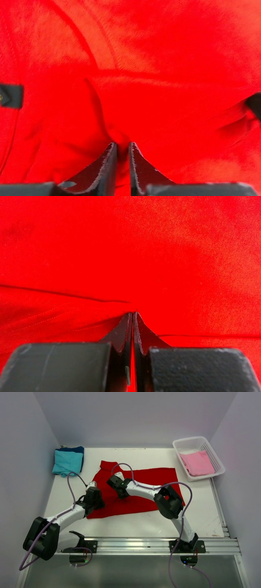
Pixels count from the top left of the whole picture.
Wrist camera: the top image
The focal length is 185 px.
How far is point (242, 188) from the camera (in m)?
0.034
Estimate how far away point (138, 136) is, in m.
0.159
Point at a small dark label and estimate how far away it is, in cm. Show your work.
Pixel: (6, 94)
Edges: (5, 107), (9, 84)
Size in pixels = sqrt((9 - 5)**2 + (107 - 84)**2) = 23 px
Real size ~ 1.5 cm
Distance from the camera = focal length * real size / size in pixels = 185 * 1.5 / 23 = 12.1 cm
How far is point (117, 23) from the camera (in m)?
0.140
